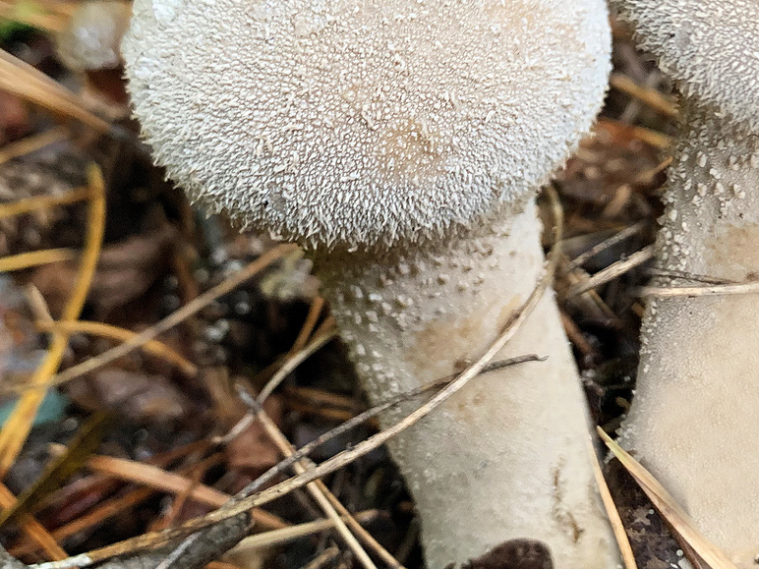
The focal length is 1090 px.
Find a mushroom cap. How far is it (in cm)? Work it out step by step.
Pixel: (369, 44)
Edge pixels: (127, 70), (607, 19)
Apparent span = √((607 − 127)² + (70 − 19)²) = 483 px
Actual span ≈ 4.8 cm
Distance from the camera = focal length × actual span / apparent span = 1090 × 4.8 / 483 = 10.8 cm
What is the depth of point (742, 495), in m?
0.13
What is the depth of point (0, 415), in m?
0.16
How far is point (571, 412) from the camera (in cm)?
14.4
